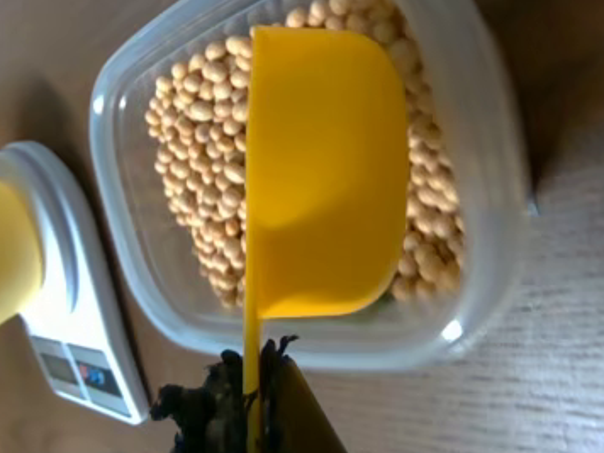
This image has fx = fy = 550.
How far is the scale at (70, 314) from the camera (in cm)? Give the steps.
Real size ≈ 22.0 cm
Edge pixels: (21, 142), (100, 412)
Size in pixels = sqrt((100 - 21)^2 + (412 - 142)^2) = 281 px
Distance from the camera = focal length * real size / size in pixels = 550 * 22.0 / 281 = 43.1 cm
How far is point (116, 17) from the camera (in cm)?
32.3
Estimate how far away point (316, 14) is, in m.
0.151
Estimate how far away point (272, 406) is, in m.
0.077
